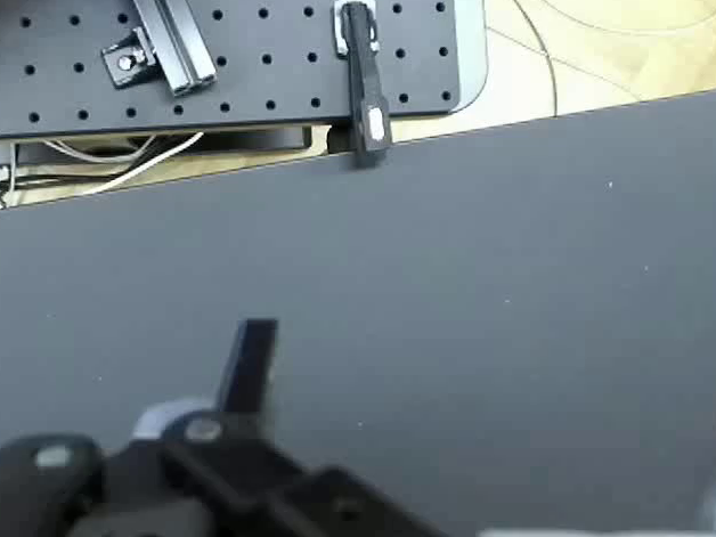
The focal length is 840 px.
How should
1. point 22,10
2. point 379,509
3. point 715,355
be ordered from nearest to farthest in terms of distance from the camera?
point 379,509
point 22,10
point 715,355

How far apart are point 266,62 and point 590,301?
0.289 m

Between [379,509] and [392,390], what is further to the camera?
[392,390]

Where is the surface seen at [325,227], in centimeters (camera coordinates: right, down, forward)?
(-2.3, -2.9, 58.1)

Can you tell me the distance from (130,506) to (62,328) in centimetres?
47.7

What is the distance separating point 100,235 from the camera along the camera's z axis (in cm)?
55.9

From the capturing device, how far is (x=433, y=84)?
59.0cm

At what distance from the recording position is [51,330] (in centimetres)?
55.6

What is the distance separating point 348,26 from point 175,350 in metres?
0.250

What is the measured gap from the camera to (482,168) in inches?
23.51

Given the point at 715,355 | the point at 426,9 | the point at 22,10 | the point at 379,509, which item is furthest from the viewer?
the point at 715,355

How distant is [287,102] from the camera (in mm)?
573

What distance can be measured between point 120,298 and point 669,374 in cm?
40.3

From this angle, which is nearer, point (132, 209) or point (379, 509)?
point (379, 509)

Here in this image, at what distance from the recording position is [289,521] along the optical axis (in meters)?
0.090

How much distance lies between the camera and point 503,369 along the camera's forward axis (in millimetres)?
606

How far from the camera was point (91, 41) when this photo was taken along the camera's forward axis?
54.8cm

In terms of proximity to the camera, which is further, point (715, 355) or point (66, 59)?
point (715, 355)

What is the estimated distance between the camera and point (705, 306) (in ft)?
2.064

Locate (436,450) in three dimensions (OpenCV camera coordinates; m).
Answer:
(0.056, 0.131, 0.601)

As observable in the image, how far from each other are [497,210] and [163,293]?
0.242m

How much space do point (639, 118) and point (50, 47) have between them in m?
0.414

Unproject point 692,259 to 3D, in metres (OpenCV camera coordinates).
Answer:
(0.249, -0.007, 0.625)
